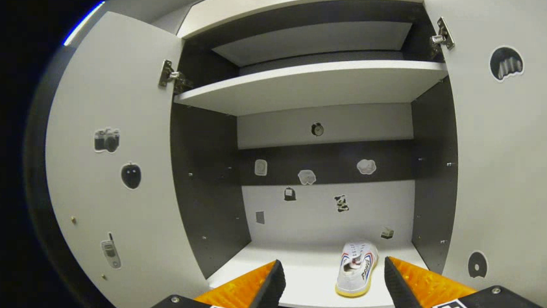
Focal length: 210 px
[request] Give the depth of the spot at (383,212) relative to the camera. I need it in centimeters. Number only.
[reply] 38.8
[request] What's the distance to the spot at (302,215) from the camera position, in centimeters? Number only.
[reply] 44.7
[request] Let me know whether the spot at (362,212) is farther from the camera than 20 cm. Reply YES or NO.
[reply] YES.
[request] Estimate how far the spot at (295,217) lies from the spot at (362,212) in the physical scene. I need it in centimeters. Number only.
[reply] 15.3
